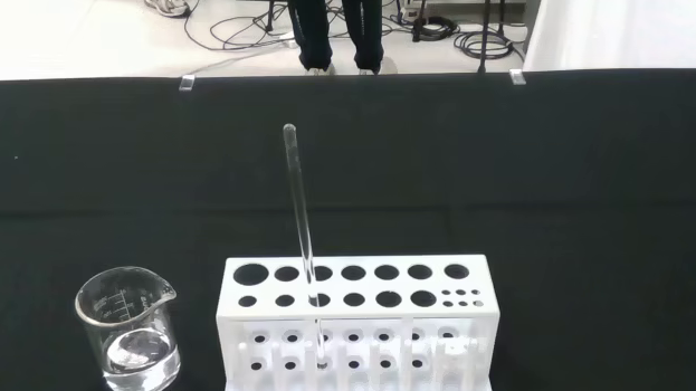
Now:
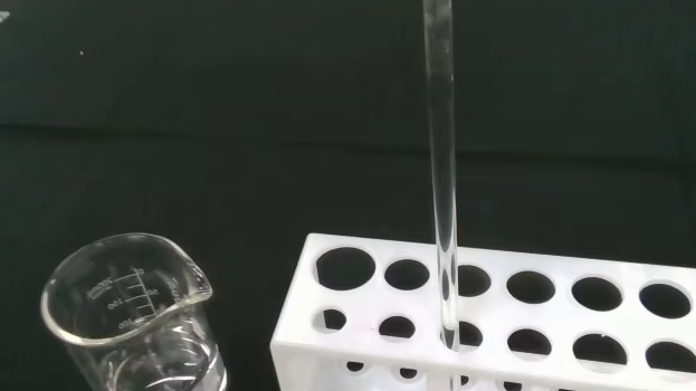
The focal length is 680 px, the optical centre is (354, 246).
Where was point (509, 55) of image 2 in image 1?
[337, 142]
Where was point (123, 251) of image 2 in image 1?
[120, 277]
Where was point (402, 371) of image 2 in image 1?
[289, 338]
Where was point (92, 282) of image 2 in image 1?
[97, 298]
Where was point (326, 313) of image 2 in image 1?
[244, 298]
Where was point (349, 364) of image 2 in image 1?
[257, 338]
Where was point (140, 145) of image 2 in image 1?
[82, 220]
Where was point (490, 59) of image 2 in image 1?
[325, 145]
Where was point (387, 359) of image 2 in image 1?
[281, 317]
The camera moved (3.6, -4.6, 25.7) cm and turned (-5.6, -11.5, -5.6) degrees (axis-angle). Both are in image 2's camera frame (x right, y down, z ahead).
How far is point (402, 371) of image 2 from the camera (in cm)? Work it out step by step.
Same point in image 1: (289, 338)
Lens distortion: small
Corrected for the turn = (289, 338) rotated by (5.6, 11.5, 5.6) degrees = (420, 271)
Parallax in y = 271 - 371 = -100 px
Pixels from centre = 271 - 246 = 25 px
Depth = (focal length · move down - pixels from centre · move ahead) / parallax = (680 · (-4.6) - 25 · 25.7) / (-100) = (-3128 - 642.5) / (-100) = -3770.5 / (-100) = 37.7 cm
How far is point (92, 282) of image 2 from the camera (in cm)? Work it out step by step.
Same point in image 1: (97, 298)
Lens distortion: small
Corrected for the turn = (97, 298) rotated by (5.6, 11.5, 5.6) degrees = (243, 213)
Parallax in x = 243 - 92 = 151 px
Pixels from centre = 243 - 354 = -111 px
Depth = (focal length · move right - pixels from centre · move ahead) / parallax = (680 · 3.6 - (-111) · 25.7) / 151 = (2448 - (-2852.7)) / 151 = 5300.7 / 151 = 35.1 cm
